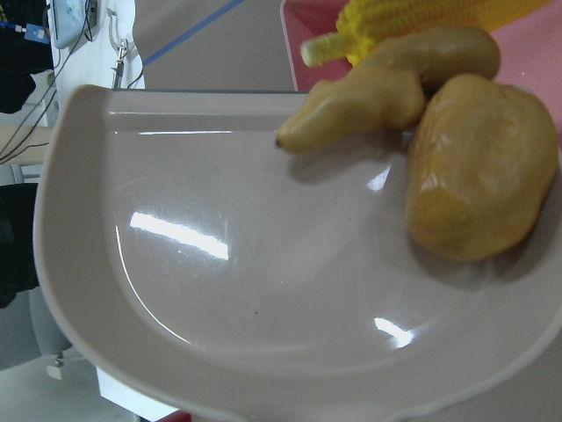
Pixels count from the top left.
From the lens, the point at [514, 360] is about 151 mm away.
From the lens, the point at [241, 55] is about 558 mm away.
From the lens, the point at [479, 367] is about 157 mm away.
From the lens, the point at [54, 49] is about 1291 mm away.
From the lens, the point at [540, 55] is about 319 mm away.
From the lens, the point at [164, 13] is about 669 mm away.
